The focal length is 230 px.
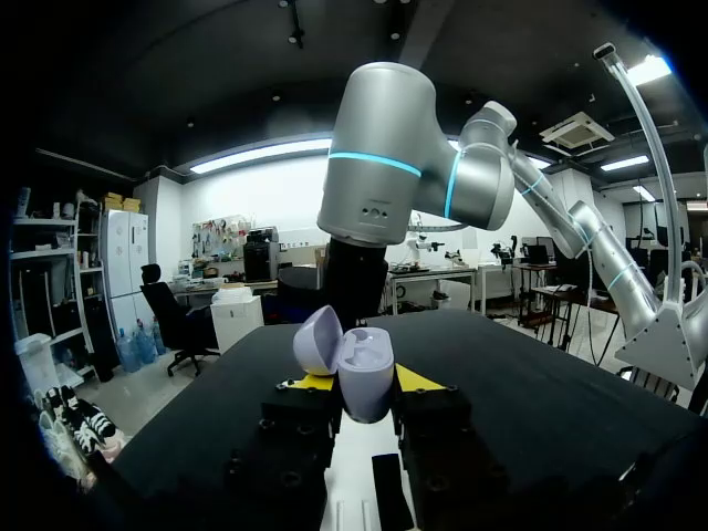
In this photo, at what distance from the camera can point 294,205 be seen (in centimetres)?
303.2

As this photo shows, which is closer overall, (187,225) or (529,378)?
(529,378)

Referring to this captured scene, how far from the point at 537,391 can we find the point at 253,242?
9.472 feet

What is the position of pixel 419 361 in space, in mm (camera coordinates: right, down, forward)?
(91, 151, 404)

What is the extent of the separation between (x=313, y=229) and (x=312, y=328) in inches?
123.10

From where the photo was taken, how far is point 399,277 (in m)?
2.313

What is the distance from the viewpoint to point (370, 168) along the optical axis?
0.608ft

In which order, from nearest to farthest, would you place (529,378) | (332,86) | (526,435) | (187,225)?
(526,435)
(529,378)
(332,86)
(187,225)

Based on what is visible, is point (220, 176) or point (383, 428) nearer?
point (383, 428)

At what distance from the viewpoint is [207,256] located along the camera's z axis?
2.912 m

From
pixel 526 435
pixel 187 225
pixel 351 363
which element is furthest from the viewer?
pixel 187 225

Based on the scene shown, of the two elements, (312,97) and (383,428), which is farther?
(312,97)

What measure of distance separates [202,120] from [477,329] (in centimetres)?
385.4

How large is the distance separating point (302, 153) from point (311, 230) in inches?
47.13

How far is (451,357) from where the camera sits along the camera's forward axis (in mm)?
403

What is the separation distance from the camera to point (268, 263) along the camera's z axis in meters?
2.574

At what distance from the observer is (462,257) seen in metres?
2.607

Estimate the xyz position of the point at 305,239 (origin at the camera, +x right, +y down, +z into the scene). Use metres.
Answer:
(-0.873, -0.532, 3.053)

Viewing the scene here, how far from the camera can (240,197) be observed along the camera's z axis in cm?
294.6

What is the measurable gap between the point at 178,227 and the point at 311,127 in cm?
263.1

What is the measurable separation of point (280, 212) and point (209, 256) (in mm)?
1307

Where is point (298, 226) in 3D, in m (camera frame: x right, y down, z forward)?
(-0.991, -0.721, 3.046)

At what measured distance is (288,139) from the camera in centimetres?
247.3
